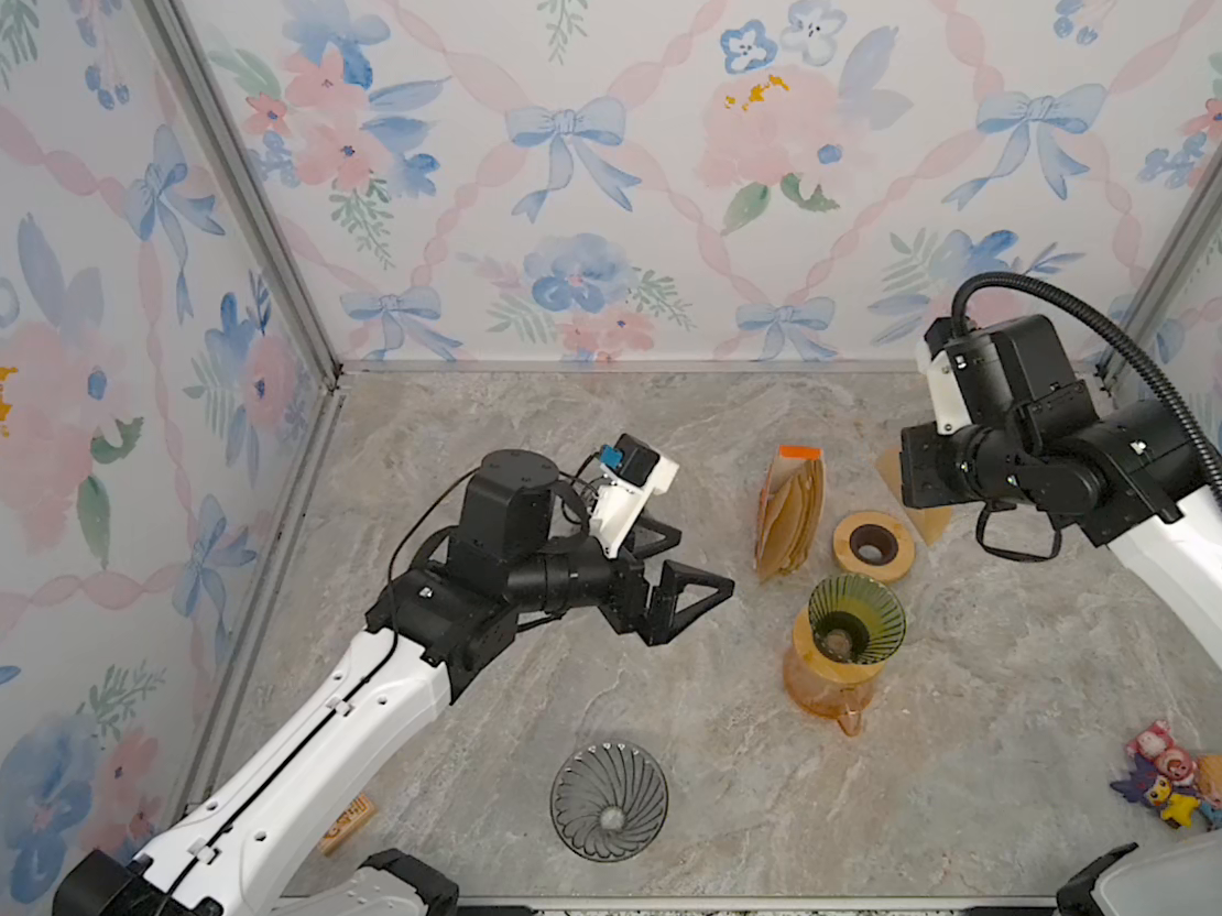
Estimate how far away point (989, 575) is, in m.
1.023
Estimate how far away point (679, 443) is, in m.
1.158
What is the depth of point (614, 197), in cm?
107.6
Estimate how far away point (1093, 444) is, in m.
0.473
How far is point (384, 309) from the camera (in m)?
1.211
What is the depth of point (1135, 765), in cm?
85.9
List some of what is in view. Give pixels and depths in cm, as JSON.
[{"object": "orange glass carafe", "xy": [848, 700], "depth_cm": 91.9}, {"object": "grey glass dripper", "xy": [606, 792], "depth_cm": 81.8}, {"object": "colourful small toy figures", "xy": [1164, 775], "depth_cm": 83.8}]
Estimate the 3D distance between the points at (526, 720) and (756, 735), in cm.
25.1
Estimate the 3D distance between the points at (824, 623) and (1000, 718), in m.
0.233
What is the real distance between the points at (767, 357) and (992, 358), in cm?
75.3
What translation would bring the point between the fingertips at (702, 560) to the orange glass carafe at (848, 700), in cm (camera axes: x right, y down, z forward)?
17.0, 18.2, 19.4
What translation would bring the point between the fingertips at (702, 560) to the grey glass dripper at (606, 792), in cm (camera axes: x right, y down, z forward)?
-9.3, 24.3, 9.3
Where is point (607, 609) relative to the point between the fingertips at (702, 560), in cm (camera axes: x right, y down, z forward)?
-8.0, 3.2, -5.8
